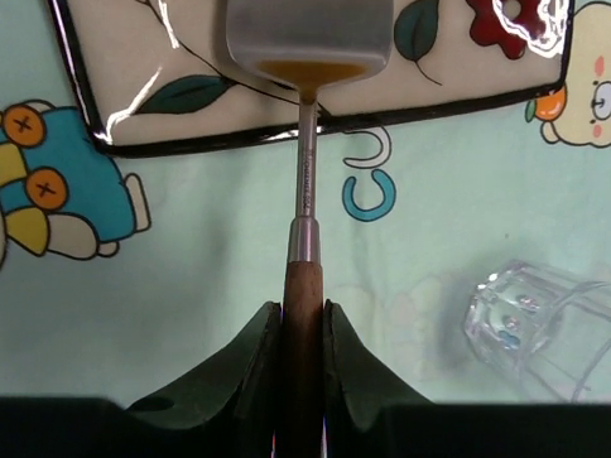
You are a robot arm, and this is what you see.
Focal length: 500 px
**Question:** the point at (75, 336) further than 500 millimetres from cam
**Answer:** nope

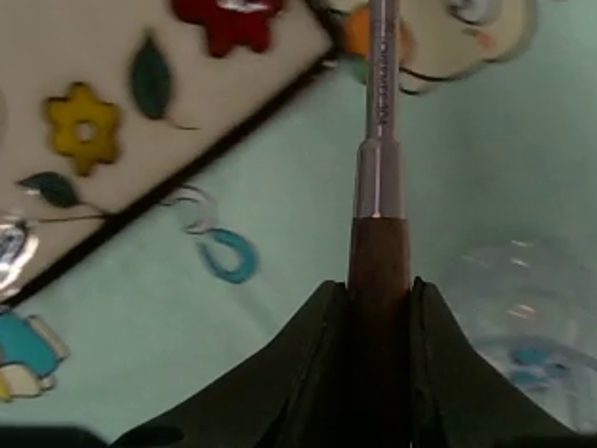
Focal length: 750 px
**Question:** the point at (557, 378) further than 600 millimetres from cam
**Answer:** nope

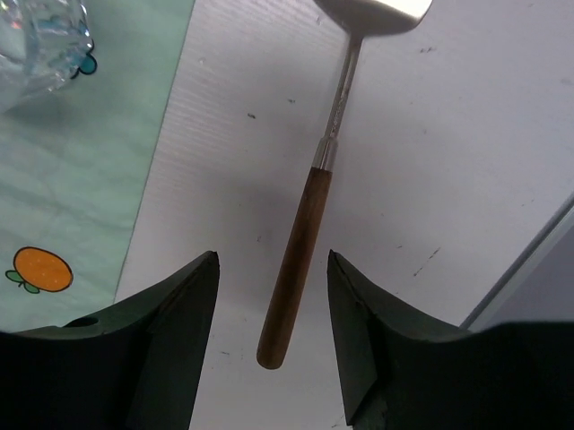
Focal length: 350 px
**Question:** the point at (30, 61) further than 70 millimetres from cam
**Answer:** yep

